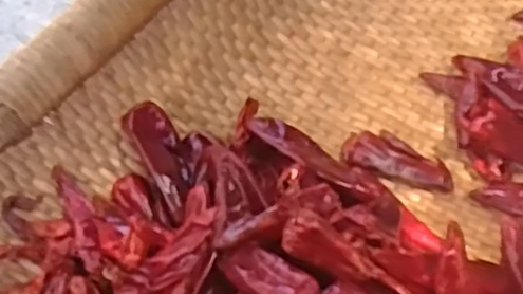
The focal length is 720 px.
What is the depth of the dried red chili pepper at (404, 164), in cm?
49.7
